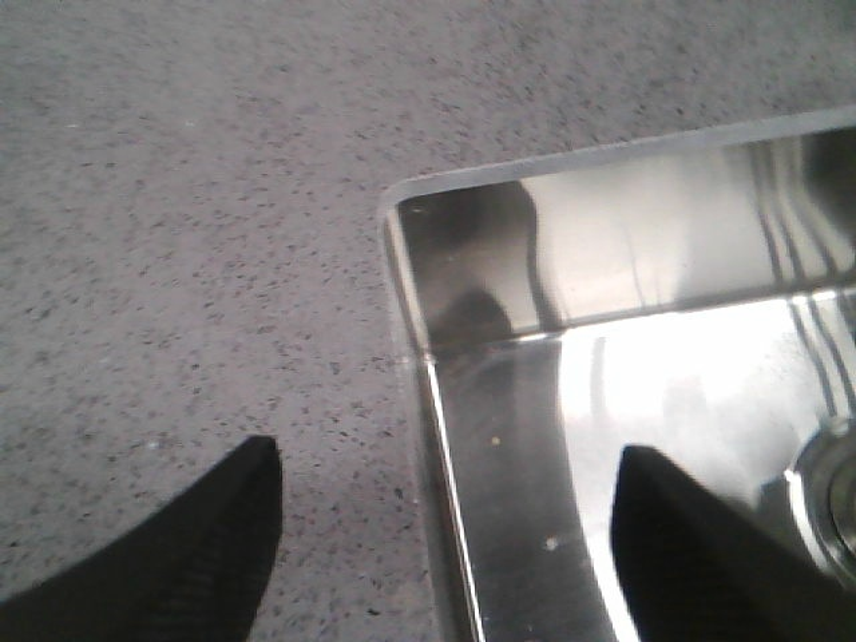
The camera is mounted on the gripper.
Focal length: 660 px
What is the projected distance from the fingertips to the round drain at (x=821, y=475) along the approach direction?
25.9 cm
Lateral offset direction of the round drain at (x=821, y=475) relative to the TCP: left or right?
right
